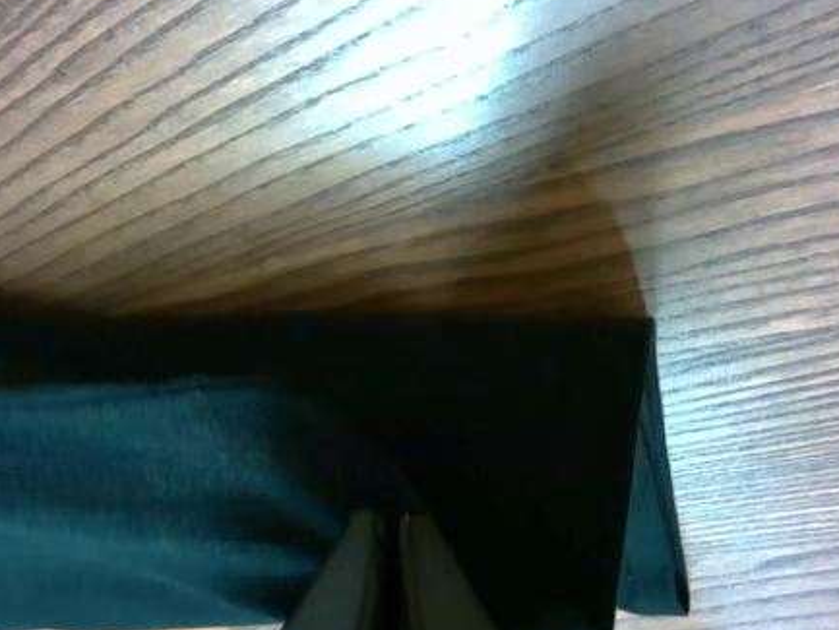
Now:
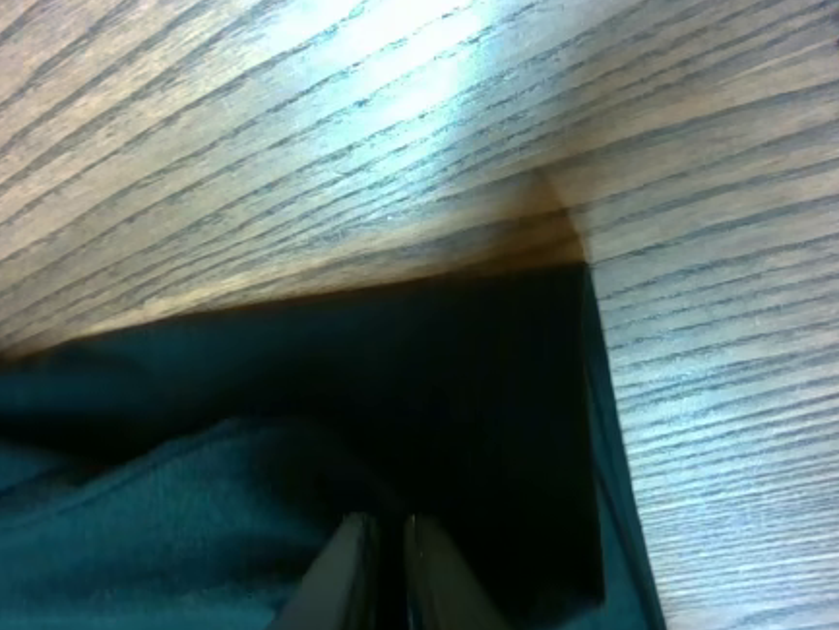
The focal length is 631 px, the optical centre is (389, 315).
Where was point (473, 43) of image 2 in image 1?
[585, 53]
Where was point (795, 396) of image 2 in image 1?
[827, 364]
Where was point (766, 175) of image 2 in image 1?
[818, 175]
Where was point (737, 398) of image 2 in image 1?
[777, 364]
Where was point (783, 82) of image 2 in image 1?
out of view
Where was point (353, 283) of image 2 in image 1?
[455, 251]
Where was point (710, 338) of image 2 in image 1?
[759, 311]
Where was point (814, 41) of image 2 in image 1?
out of view
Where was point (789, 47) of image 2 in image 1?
out of view
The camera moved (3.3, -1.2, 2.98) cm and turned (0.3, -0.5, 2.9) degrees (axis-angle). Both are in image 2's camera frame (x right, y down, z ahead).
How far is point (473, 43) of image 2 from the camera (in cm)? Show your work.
Match in image 1: (585, 53)
Lens distortion: small
With the camera's turn undone = (585, 53) rotated by (-0.3, 0.5, -2.9) degrees = (577, 46)
Shift in x = 577 − 473 = 104 px
Pixels from centre = 577 − 389 = 188 px
Depth = (focal length × move right − pixels from centre × move ahead) / shift = (631 × 3.3 − 188 × 2.98) / 104 = (2082.3 − 560.24) / 104 = 1522.06 / 104 = 14.6 cm
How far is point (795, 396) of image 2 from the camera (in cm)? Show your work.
Match in image 1: (827, 364)
Lens distortion: small
With the camera's turn undone = (827, 364) rotated by (-0.3, 0.5, -2.9) degrees = (837, 345)
Shift in y = 345 − 396 = -51 px
Pixels from centre = 345 − 315 = 30 px
Depth = (focal length × move down − pixels from centre × move ahead) / shift = (631 × (-1.2) − 30 × 2.98) / (-51) = (-757.2 − 89.4) / (-51) = -846.6 / (-51) = 16.6 cm
